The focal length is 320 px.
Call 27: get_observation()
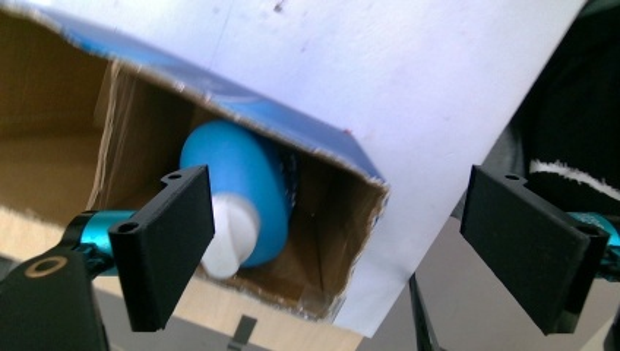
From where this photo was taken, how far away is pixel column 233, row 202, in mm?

143 mm

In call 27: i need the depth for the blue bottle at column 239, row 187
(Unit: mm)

157 mm

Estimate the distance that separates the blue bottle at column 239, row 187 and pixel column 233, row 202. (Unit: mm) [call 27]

15 mm

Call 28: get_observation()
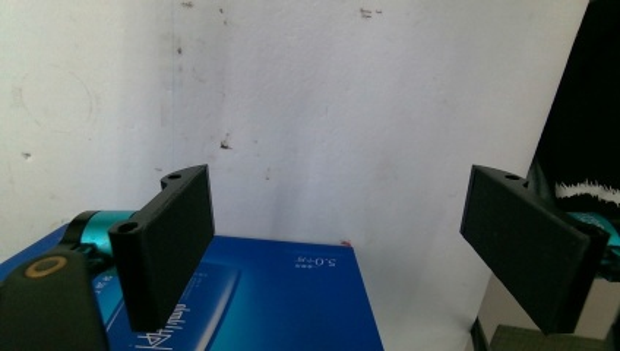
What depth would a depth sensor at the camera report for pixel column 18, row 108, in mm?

239 mm

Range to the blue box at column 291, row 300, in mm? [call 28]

210 mm

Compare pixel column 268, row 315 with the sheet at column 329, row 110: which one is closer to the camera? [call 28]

pixel column 268, row 315

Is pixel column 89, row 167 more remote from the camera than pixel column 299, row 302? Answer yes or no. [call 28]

yes

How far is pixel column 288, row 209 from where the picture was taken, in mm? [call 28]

276 mm

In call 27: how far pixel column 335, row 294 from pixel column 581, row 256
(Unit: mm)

151 mm

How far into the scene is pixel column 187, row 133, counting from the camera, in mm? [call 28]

252 mm

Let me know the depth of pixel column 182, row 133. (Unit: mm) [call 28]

252 mm

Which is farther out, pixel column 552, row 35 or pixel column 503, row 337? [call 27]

pixel column 503, row 337

